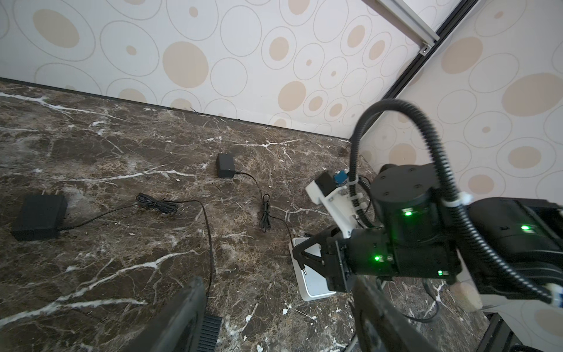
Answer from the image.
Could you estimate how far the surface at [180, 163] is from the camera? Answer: 0.419 m.
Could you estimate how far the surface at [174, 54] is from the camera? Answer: 0.467 m.
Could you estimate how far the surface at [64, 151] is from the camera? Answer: 0.332 m.
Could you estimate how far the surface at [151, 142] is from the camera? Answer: 0.421 m.
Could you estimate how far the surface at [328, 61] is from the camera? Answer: 0.632 m.
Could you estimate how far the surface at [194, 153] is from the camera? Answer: 0.455 m.
